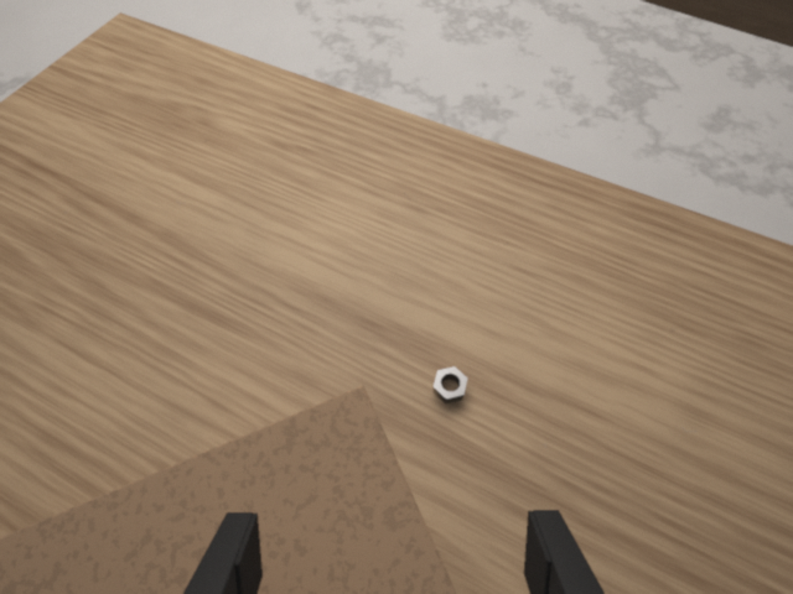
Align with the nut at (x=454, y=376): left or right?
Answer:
right
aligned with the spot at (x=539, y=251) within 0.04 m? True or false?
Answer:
false
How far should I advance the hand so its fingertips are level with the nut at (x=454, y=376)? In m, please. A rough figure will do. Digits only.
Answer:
0.08
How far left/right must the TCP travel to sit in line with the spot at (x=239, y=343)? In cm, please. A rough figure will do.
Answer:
7 left
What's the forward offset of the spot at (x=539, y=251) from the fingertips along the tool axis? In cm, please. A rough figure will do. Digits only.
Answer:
14
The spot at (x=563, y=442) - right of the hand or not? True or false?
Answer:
true
